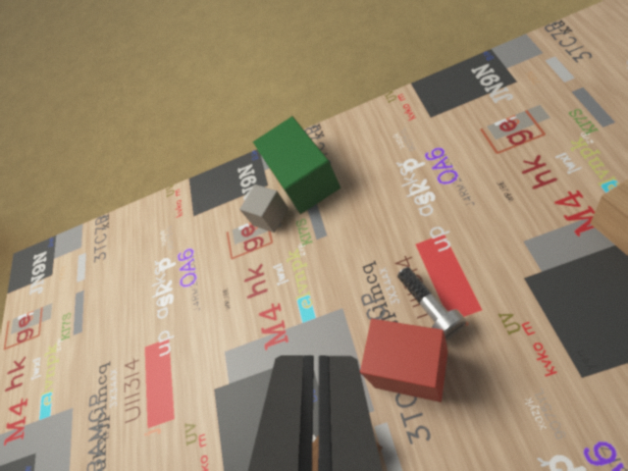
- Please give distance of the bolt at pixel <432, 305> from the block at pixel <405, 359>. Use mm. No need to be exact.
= 55
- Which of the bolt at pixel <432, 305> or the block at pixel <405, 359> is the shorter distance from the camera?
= block
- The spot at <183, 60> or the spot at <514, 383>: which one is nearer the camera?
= spot at <514, 383>
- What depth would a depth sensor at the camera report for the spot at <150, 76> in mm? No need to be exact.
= 2025
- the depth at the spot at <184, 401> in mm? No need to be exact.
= 342
